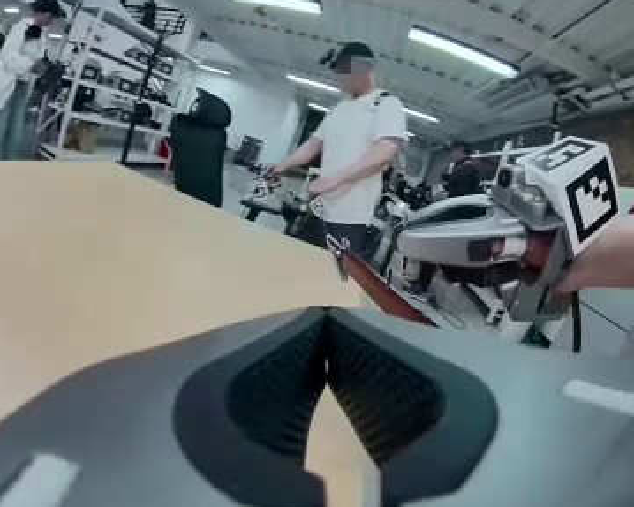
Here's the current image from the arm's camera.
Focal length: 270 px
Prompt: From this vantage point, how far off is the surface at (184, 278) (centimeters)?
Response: 46.8 centimeters

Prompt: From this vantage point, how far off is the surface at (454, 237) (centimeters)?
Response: 20.1 centimeters

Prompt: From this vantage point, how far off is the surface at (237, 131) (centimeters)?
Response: 452.2 centimeters

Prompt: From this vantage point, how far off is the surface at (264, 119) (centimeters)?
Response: 437.6 centimeters

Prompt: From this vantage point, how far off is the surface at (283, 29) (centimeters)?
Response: 343.2 centimeters

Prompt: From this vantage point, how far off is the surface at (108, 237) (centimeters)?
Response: 46.6 centimeters

